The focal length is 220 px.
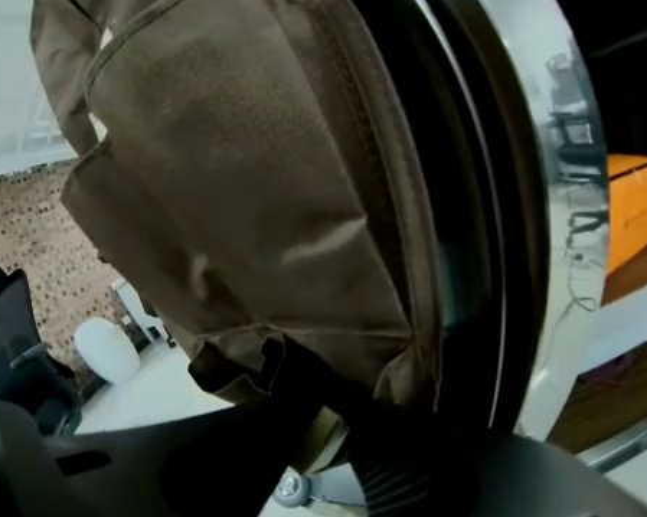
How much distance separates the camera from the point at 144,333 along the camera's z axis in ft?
7.53

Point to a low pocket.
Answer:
(231, 363)

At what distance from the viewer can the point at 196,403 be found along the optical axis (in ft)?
2.85

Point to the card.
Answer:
[320, 441]

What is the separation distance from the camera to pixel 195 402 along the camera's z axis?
88.8cm

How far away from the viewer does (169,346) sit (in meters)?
1.81

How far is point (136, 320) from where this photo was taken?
2.21 m
